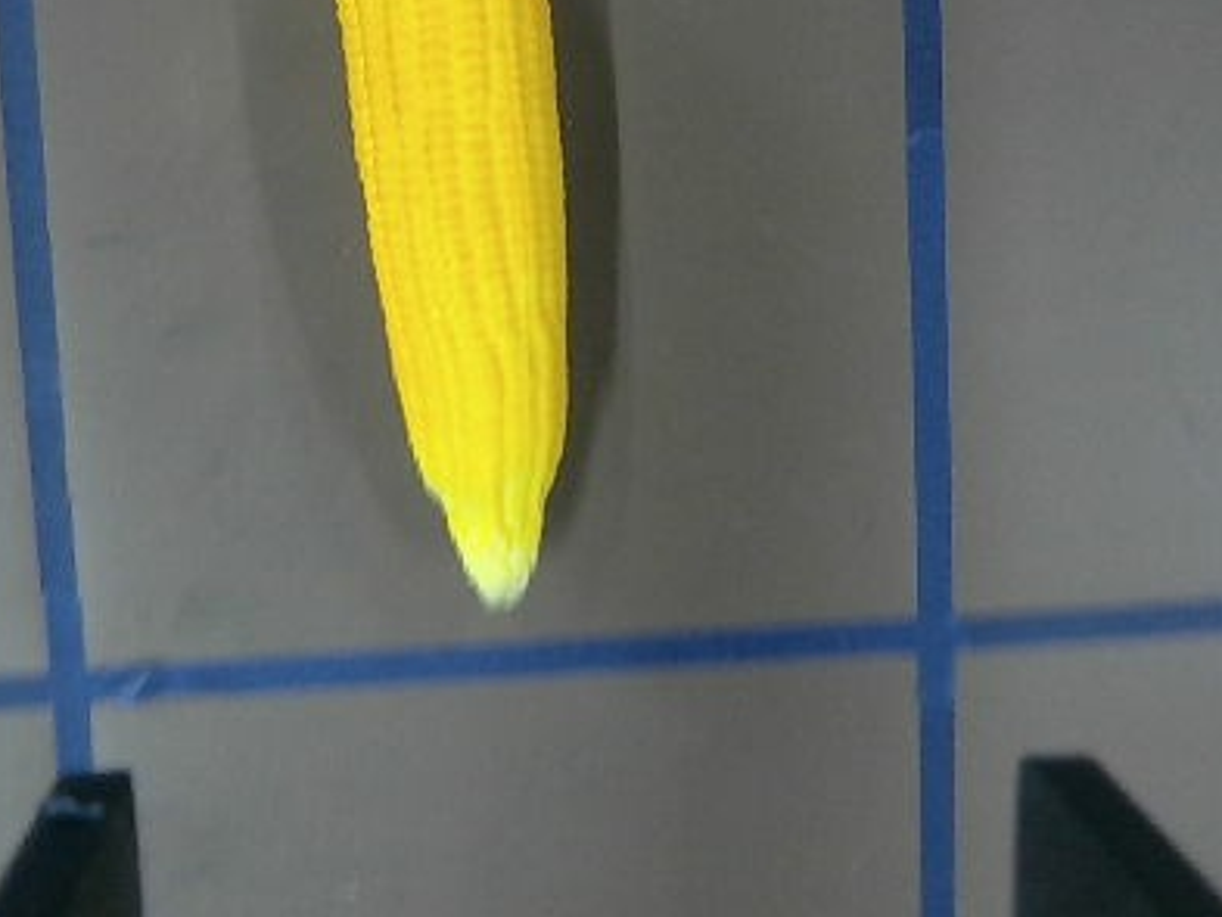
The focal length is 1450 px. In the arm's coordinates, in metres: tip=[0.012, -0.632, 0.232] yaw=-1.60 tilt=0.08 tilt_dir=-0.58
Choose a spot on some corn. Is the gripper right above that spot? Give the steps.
Corn: at (443, 7)
Going straight down, the gripper lands at: (483, 490)
Gap right in the picture ~ -0.008 m
Gap up in the picture ~ 0.115 m
Picture right, in the arm's axes = (cos(yaw), sin(yaw)) = (cos(-1.60), sin(-1.60)) = (-0.029, -1.000)
Picture up, in the arm's axes = (-sin(yaw), cos(yaw)) = (1.000, -0.029)
Move = gap right * picture right + gap up * picture up = -0.008 * (-0.029, -1.000) + 0.115 * (1.000, -0.029) = (0.115, 0.005) m
Target = tip + move = (0.012, -0.632) + (0.115, 0.005) = (0.127, -0.627) m
Length of the move = sqrt(0.115**2 + 0.005**2) = 0.115 m
Lined up (within 0.02 m)? 0.115 >= 0.02, so no
